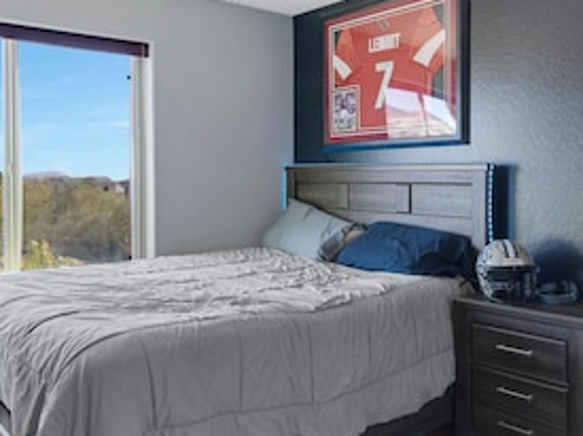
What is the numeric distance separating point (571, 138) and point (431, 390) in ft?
4.63

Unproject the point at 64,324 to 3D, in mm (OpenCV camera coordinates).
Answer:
(-776, 358, 2036)

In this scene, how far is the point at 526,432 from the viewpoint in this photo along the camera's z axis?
2718 millimetres

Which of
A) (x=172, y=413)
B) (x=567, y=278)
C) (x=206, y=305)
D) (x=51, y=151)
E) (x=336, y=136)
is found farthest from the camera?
(x=336, y=136)

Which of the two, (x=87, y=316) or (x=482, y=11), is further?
(x=482, y=11)

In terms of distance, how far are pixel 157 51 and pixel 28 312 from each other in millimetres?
2143

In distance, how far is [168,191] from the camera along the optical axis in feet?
12.9

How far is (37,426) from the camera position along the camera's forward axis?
6.00 feet

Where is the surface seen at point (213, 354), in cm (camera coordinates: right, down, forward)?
(-27, 45, 204)

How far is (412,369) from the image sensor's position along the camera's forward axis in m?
2.77

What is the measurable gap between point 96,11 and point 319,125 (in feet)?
5.78

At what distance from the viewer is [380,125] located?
391 cm

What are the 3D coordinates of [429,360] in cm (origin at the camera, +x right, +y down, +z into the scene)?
(64, 66, 285)

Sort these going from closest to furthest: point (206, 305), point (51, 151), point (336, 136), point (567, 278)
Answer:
1. point (206, 305)
2. point (567, 278)
3. point (51, 151)
4. point (336, 136)

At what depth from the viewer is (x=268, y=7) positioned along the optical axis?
425 cm

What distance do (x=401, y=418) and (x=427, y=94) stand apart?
1892 millimetres

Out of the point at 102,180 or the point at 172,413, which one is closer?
the point at 172,413

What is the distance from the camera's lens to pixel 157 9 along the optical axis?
12.4 ft

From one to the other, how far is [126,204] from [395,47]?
206 cm

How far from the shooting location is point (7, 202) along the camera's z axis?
11.0 ft

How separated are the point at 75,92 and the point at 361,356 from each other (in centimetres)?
242

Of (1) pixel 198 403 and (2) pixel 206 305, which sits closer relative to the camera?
(1) pixel 198 403

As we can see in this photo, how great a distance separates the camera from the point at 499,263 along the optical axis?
282 cm
